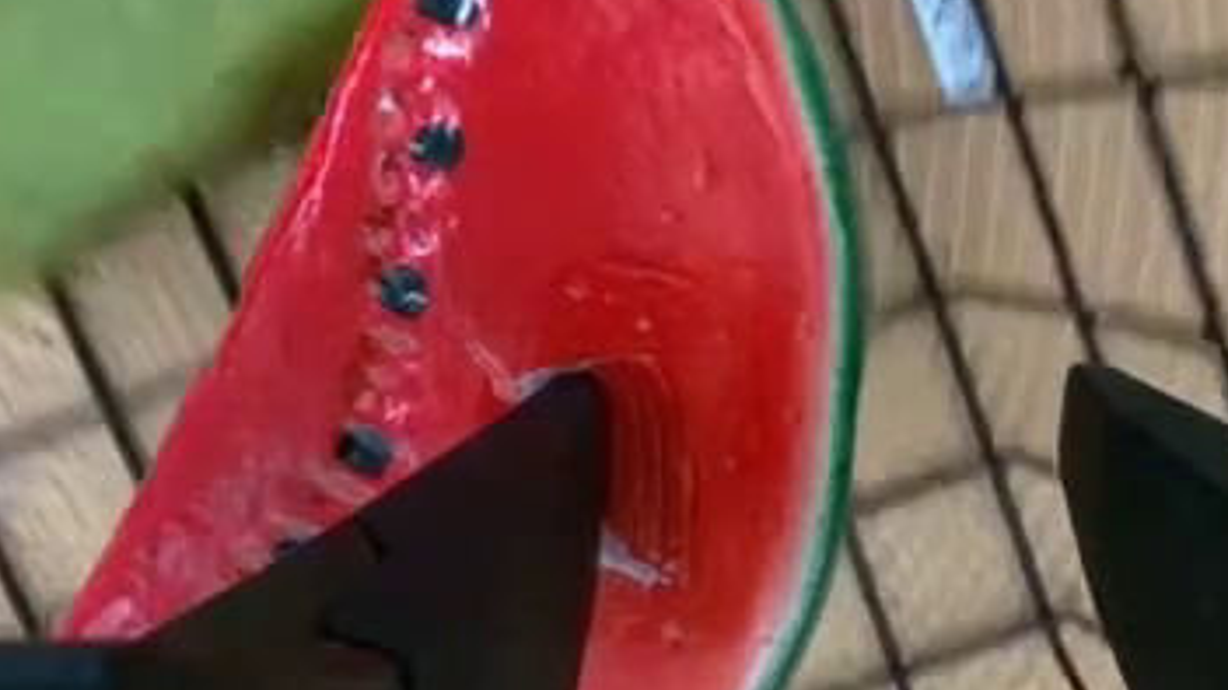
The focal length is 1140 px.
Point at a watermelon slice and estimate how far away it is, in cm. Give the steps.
Location: (565, 208)
Edge pixels: (296, 183), (847, 451)
Size in pixels = sqrt((847 - 296)^2 + (451 - 183)^2) = 613 px
True size: about 5.8 cm
Depth = focal length * true size / size in pixels = 1140 * 5.8 / 613 = 10.8 cm
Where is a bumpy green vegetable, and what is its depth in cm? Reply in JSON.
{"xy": [138, 33], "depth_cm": 13.4}
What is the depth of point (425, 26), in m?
0.104
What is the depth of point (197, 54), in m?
0.133
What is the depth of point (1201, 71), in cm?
17.5
